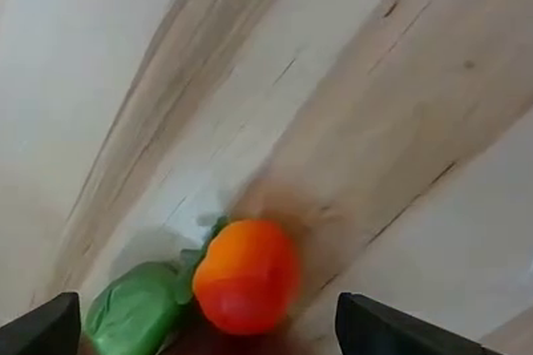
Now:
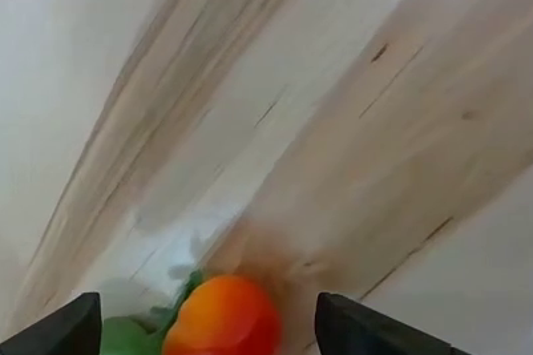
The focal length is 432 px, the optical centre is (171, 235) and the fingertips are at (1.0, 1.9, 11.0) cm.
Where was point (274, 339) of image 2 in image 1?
[292, 275]
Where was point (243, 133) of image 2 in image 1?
[265, 88]
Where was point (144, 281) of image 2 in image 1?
[174, 228]
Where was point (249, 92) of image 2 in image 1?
[271, 48]
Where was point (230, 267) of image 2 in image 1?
[253, 213]
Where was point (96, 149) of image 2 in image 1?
[132, 106]
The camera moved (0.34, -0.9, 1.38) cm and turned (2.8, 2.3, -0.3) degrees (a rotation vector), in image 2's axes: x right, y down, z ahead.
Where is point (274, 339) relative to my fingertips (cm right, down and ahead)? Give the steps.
Same point in image 1: (292, 275)
Lens distortion: small
Without the rotation = (292, 275) rotated by (-2.8, -2.3, 0.3) degrees = (274, 296)
Parallax in y = 296 - 339 = -43 px
Pixels from centre = 296 - 235 = 61 px
Depth = (focal length × move down - pixels from centre × move ahead) / parallax = (432 × (-0.9) - 61 × 1.38) / (-43) = (-388.8 - 84.18) / (-43) = -472.98 / (-43) = 11.0 cm
Right of the camera = (x - centre x) × depth / focal length = (274 - 171) × 11.0 / 432 = 2.6 cm
Down from the camera = (y - centre y) × depth / focal length = (339 - 235) × 11.0 / 432 = 2.6 cm
From the fingertips = (right, down, depth) - fingertips = (2.6, 2.6, 11.0) - (1.0, 1.9, 11.0) = (1.6, 0.7, 0.0) cm
Between the fingers? yes
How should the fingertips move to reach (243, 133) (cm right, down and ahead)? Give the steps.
Same point in image 1: (265, 88)
Lens distortion: small
Without the rotation = (265, 88) rotated by (-2.8, -2.3, 0.3) degrees = (246, 113)
Parallax in y = 113 - 133 = -20 px
Pixels from centre = 113 - 235 = -122 px
Depth = (focal length × move down - pixels from centre × move ahead) / parallax = (432 × (-0.9) - (-122) × 1.38) / (-20) = (-388.8 - (-168.36)) / (-20) = -220.44 / (-20) = 11.0 cm
Right of the camera = (x - centre x) × depth / focal length = (243 - 171) × 11.0 / 432 = 1.8 cm
Down from the camera = (y - centre y) × depth / focal length = (133 - 235) × 11.0 / 432 = -2.6 cm
From the fingertips = (right, down, depth) - fingertips = (1.8, -2.6, 11.0) - (1.0, 1.9, 11.0) = (0.8, -4.5, 0.0) cm
Between the fingers? no
